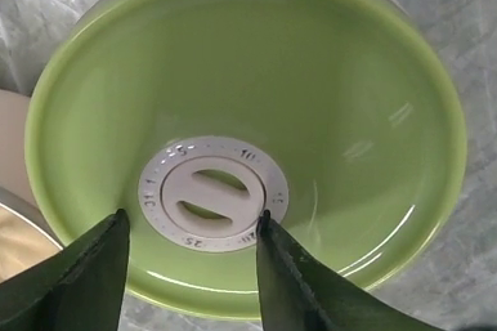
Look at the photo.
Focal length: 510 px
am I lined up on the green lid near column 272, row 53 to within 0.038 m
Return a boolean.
False
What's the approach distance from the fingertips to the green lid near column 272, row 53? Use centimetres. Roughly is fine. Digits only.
1
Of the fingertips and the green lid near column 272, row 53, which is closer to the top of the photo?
The green lid near column 272, row 53
